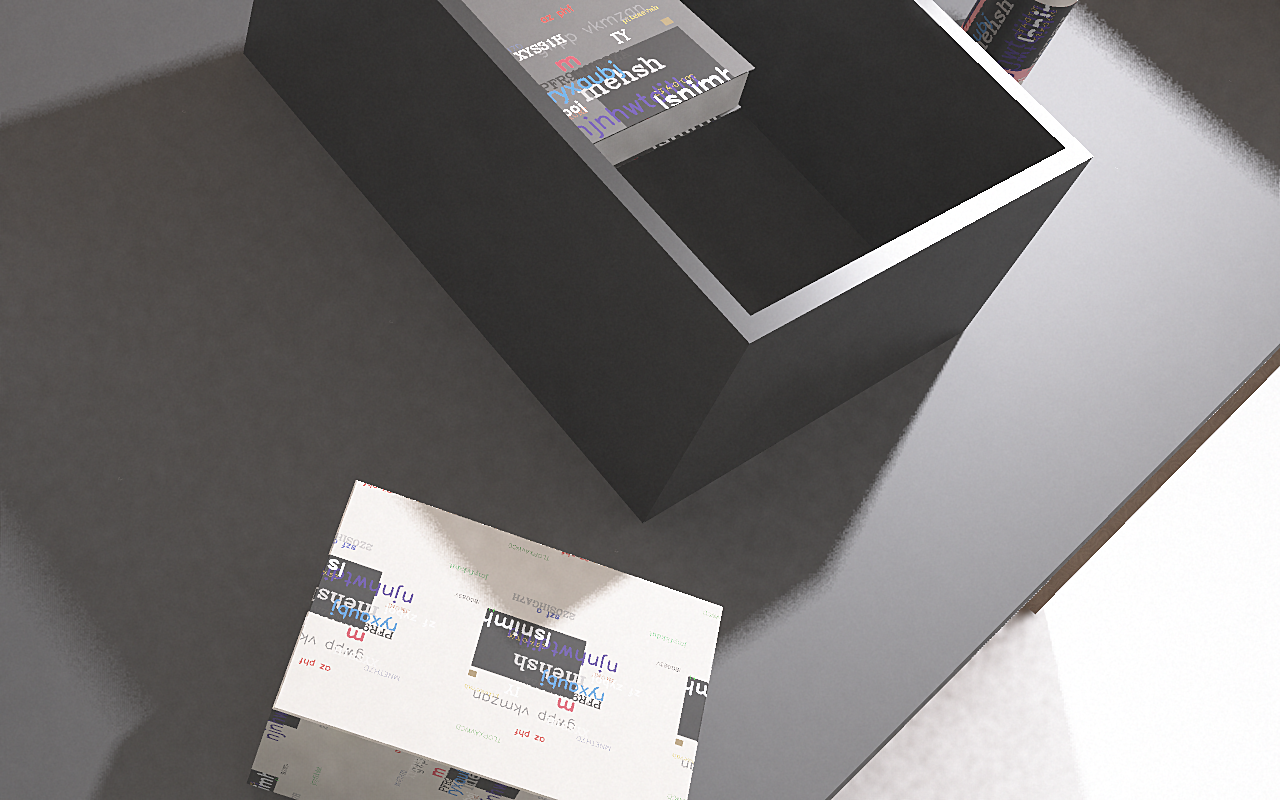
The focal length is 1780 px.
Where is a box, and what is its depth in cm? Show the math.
Position in the image: (484, 670)
Edge pixels: (300, 631), (692, 766)
Span in pixels = √((692 − 300)² + (766 − 631)²) = 415 px
Real span ≈ 19.2 cm
Depth = focal length × real span ÷ span in pixels = 1780 × 19.2 ÷ 415 = 82.4 cm
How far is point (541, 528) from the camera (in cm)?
98.5
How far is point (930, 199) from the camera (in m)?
1.143
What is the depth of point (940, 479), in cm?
109.9
